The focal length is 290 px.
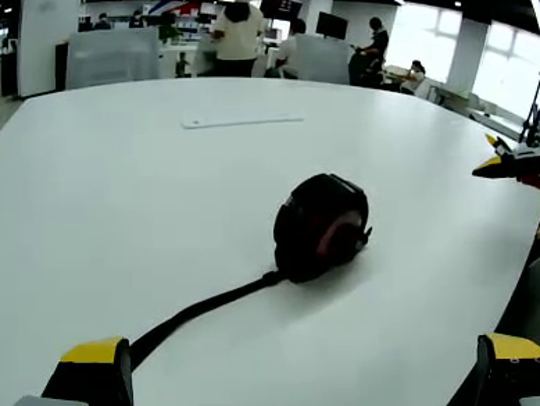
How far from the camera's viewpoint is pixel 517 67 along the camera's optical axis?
3.444m

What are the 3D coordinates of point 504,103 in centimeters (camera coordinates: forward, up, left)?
(382.1, 179.7, -410.2)

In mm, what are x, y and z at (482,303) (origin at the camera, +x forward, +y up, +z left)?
(235, -108, -215)

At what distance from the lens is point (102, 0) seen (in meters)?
4.834

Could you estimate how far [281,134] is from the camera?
1.901 feet

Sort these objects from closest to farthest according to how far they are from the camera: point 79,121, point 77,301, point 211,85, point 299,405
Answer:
point 299,405 < point 77,301 < point 79,121 < point 211,85

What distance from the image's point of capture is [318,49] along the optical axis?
5.969 ft

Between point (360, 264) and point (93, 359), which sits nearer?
point (93, 359)

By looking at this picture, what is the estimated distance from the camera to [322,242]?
0.749ft

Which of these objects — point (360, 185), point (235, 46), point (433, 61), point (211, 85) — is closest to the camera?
point (360, 185)

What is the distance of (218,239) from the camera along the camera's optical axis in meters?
0.291

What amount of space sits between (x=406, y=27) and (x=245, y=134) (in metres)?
6.755

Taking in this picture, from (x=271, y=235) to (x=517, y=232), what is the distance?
407mm

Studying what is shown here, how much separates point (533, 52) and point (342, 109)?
17.554 feet

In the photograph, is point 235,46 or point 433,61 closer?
point 235,46

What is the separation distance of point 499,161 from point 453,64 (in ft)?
19.628

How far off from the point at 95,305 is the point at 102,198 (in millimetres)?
160

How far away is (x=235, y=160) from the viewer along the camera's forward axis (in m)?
0.448

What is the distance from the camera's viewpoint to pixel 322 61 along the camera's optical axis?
6.102 ft

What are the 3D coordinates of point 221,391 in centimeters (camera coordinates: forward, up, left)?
(16.3, -12.1, 3.6)

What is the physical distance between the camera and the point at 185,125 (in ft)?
1.827

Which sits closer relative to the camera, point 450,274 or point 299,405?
point 299,405
